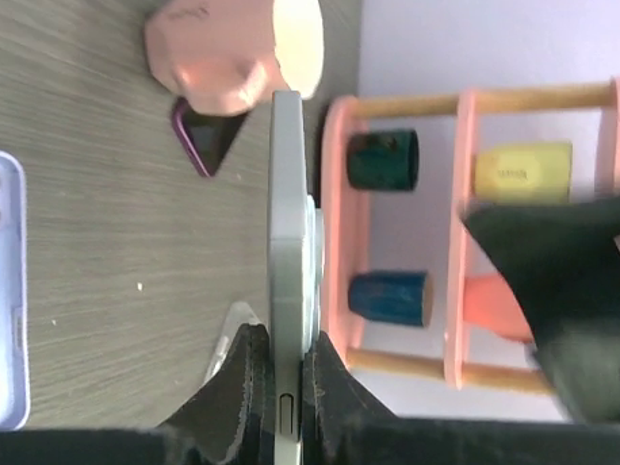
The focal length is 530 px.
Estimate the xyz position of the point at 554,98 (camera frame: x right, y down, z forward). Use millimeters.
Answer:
(291, -160, 648)

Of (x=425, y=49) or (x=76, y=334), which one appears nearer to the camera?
(x=76, y=334)

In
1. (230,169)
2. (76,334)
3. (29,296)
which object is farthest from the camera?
(230,169)

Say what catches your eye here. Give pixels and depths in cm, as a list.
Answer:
- blue cup [389, 298]: 73.0 cm
- teal cup [385, 160]: 70.9 cm
- yellow cup [520, 170]: 65.8 cm

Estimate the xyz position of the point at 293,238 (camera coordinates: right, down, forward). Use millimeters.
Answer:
(-3, 1, 104)

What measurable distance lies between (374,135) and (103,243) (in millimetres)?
456

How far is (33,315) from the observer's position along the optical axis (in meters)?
0.300

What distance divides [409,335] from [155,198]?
0.578 m

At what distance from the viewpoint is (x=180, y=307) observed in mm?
436

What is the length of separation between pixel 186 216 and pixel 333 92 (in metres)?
0.398

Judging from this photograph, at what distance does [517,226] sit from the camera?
9.10 inches

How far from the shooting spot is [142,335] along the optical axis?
1.279 ft

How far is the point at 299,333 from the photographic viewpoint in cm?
10.9

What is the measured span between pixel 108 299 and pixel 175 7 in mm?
203

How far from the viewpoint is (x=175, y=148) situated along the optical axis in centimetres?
42.3

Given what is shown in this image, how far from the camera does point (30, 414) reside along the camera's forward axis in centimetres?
29.8

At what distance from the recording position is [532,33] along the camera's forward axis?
83.8 centimetres

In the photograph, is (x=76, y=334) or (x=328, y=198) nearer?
(x=76, y=334)
